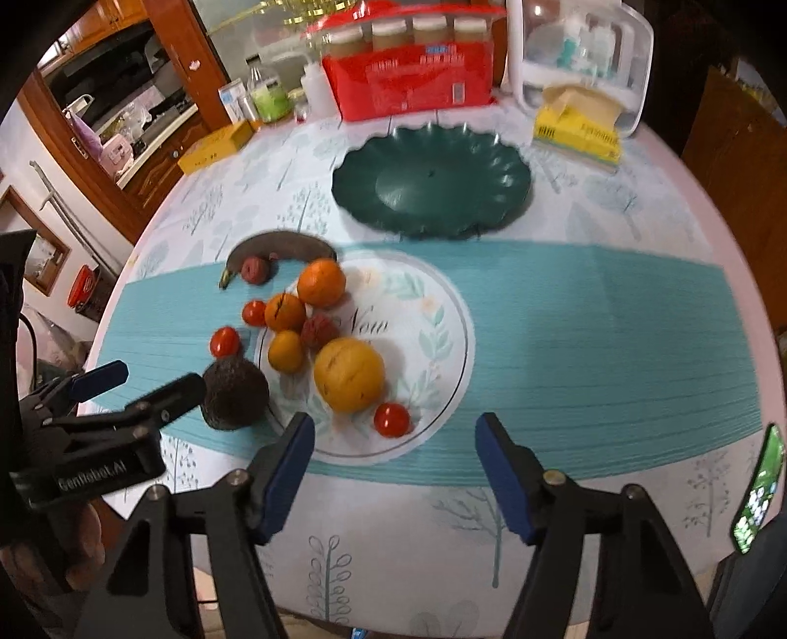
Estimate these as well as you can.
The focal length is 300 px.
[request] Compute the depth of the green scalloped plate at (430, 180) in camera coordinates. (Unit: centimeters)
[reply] ~32.6 cm
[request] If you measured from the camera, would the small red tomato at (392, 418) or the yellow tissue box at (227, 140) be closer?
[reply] the small red tomato
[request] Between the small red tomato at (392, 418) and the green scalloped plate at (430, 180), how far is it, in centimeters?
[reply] ~27.8 cm
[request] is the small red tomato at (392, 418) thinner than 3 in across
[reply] yes
